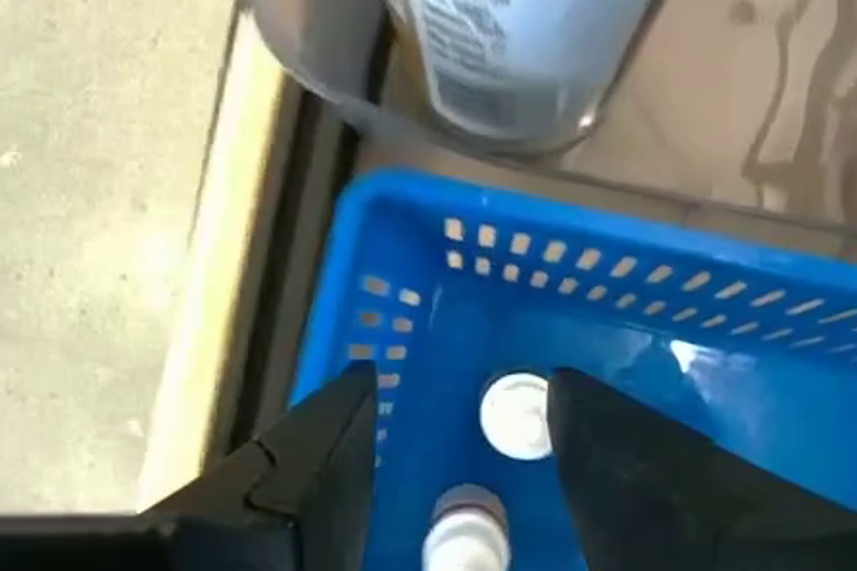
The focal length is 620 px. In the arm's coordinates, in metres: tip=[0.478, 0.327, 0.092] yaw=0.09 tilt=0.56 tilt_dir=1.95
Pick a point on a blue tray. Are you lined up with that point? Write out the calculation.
Blue tray: at (831, 362)
Going straight down, the gripper lands at: (473, 390)
Gap right in the picture: about 0.086 m
Gap up in the picture: about 0.006 m
Picture right, in the arm's axes = (cos(yaw), sin(yaw)) = (cos(0.09), sin(0.09)) = (0.996, 0.090)
Picture up, in the arm's axes = (-sin(yaw), cos(yaw)) = (-0.090, 0.996)
Move = gap right * picture right + gap up * picture up = 0.086 * (0.996, 0.090) + 0.006 * (-0.090, 0.996) = (0.085, 0.014) m
New position = tip + move = (0.478, 0.327) + (0.085, 0.014) = (0.563, 0.341) m
Length of the move = sqrt(0.085^2 + 0.014^2) = 0.086 m
Lined up (within 0.02 m)? 0.086 >= 0.02, so no
